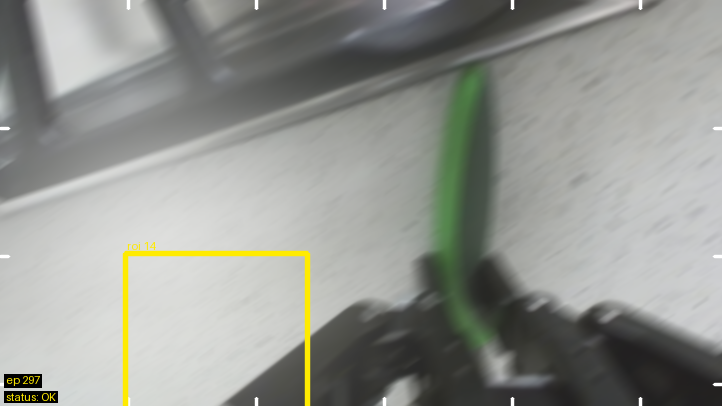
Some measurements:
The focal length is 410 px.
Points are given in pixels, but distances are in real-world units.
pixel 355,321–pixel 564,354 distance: 56 millimeters
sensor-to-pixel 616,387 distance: 75 millimeters
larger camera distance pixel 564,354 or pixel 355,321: pixel 355,321
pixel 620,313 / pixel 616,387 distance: 40 millimeters
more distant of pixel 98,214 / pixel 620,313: pixel 98,214
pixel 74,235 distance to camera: 197 millimeters
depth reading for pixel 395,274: 172 millimeters
